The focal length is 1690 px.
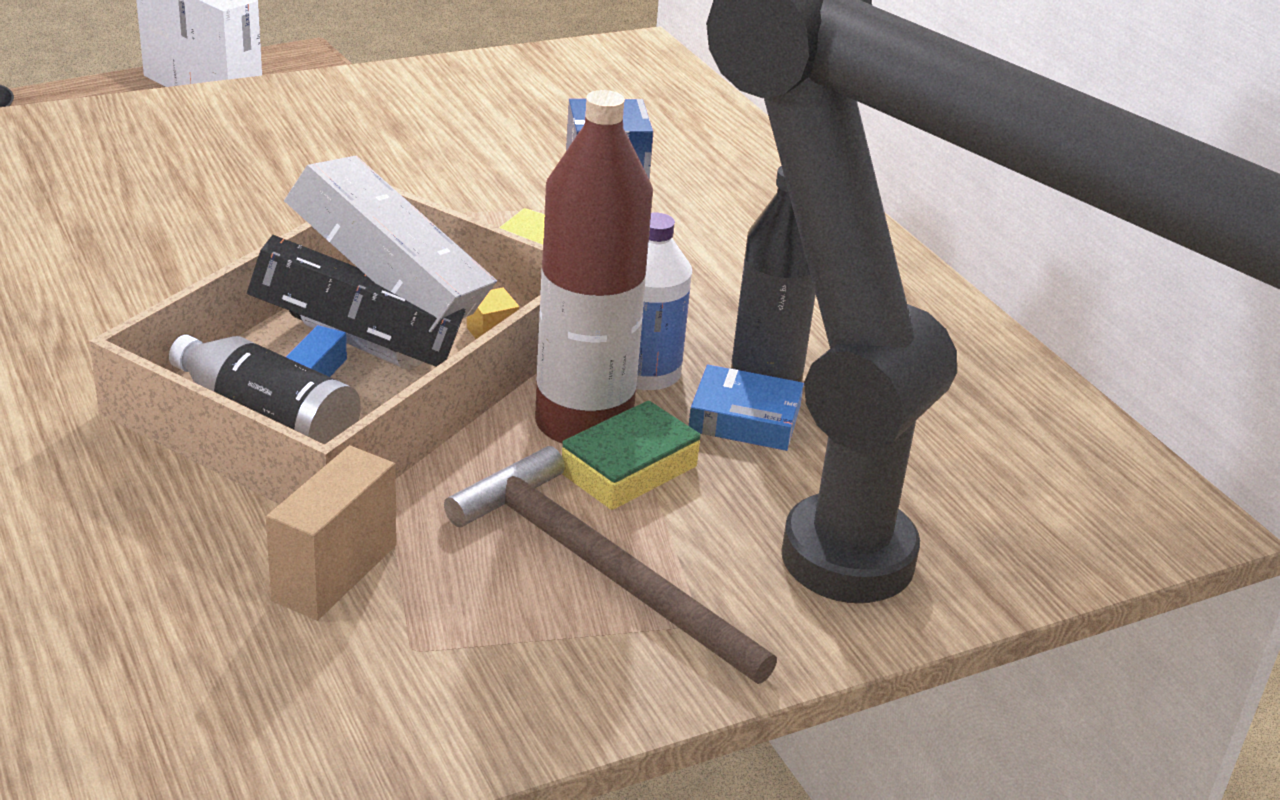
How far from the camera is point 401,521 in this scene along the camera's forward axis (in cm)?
137.8

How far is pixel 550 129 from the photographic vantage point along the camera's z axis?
1.998 metres

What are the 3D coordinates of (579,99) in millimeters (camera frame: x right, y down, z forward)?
(-57, -282, 1590)

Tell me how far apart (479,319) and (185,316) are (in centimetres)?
26.6

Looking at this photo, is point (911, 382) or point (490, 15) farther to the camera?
point (490, 15)

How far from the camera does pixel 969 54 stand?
1101mm

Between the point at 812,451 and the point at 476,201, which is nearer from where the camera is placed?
the point at 812,451

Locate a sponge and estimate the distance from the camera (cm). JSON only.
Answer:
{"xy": [630, 454], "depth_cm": 141.7}

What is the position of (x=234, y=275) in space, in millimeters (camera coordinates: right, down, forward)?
(-370, -113, 1544)

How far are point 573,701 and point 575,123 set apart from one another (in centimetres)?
57.1

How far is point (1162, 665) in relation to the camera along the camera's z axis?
1.615m

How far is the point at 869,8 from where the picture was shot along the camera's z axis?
1142mm

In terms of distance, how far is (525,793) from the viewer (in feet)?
3.776

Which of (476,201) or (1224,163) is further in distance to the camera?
(476,201)

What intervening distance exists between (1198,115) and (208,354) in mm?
864

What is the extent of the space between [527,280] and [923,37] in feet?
2.011

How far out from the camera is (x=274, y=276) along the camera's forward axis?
4.779ft

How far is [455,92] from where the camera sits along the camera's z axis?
206.4cm
